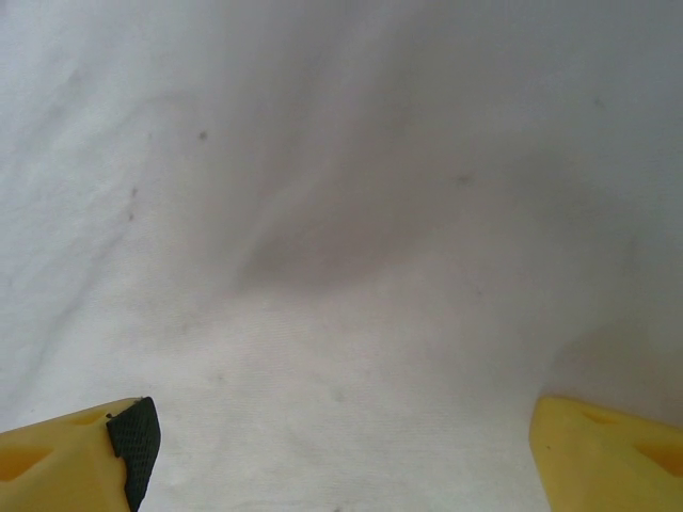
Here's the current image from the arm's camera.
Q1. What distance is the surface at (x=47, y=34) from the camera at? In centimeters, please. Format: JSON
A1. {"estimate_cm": 15.4}

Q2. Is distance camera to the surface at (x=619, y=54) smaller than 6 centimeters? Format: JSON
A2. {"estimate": false}

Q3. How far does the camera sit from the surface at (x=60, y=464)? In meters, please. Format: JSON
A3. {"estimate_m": 0.065}

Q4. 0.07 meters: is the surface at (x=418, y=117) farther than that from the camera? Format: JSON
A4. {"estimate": true}

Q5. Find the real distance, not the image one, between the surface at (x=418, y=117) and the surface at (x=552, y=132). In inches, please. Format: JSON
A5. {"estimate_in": 1.2}

